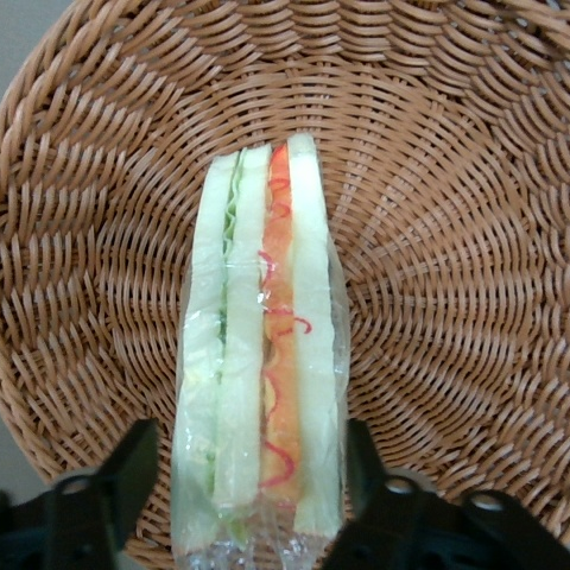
The range from the camera to the sandwich at pixel (257, 355) is 6 in.
The depth of the basket at pixel (499, 238) is 8 in.
Aligning the TCP with the basket at pixel (499, 238) requires a shift to the right.
